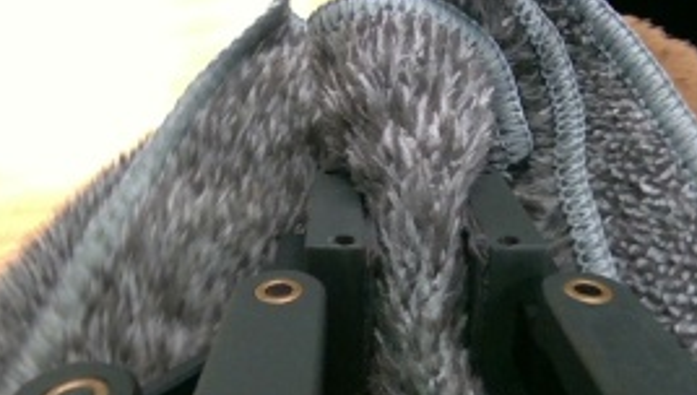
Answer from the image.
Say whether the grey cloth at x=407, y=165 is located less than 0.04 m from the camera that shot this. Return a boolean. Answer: False
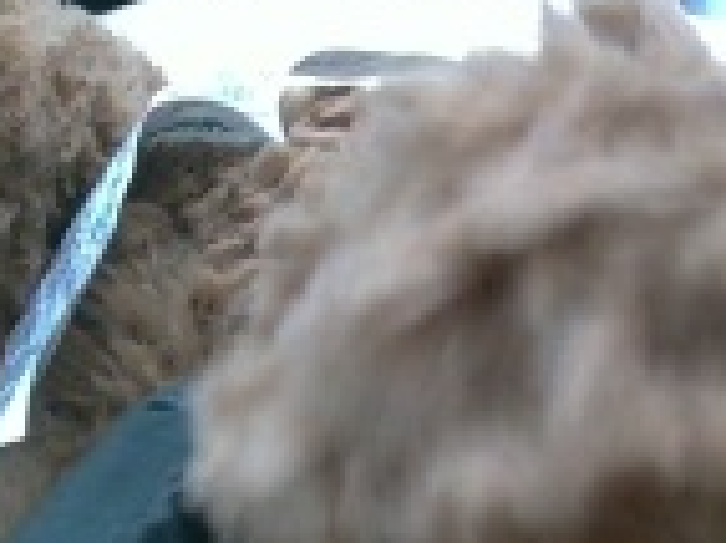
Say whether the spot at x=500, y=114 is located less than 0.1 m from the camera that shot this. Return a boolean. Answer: True
